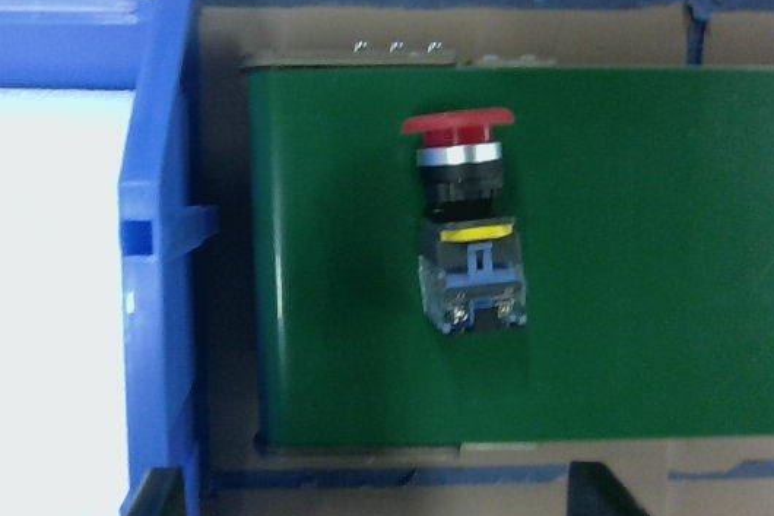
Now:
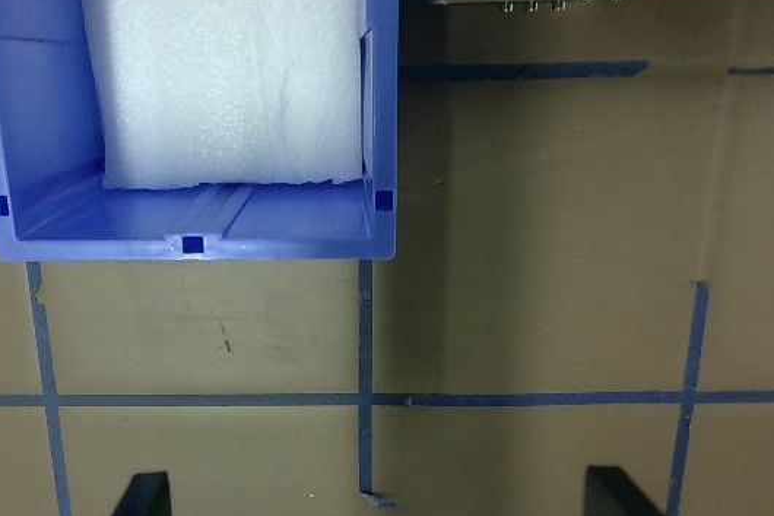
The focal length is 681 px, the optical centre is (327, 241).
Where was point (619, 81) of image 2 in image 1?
[533, 488]
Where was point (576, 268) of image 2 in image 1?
out of view
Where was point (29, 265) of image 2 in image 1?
out of view
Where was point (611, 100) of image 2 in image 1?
[523, 511]
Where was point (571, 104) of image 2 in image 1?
out of view
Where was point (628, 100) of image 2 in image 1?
[545, 510]
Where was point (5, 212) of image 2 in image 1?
out of view
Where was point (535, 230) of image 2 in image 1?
out of view
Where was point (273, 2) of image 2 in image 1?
[74, 418]
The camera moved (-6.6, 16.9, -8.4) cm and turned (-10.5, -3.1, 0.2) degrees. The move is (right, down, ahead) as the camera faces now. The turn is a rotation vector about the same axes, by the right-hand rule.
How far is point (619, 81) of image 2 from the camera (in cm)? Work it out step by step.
Same point in image 1: (533, 488)
Lens distortion: small
With the camera's turn undone = (533, 488) rotated by (10.5, 3.1, -0.2) degrees = (564, 356)
Shift in y = 356 - 81 = 275 px
Pixels from centre = 356 - 241 = 115 px
Depth = (focal length × move down - pixels from centre × move ahead) / shift = (681 × 16.9 - 115 × (-8.4)) / 275 = (11508.9 - (-966)) / 275 = 12474.9 / 275 = 45.4 cm
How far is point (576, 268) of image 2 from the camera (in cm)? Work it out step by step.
Same point in image 1: out of view, so can't triangulate
Depth ≈ 49.1 cm
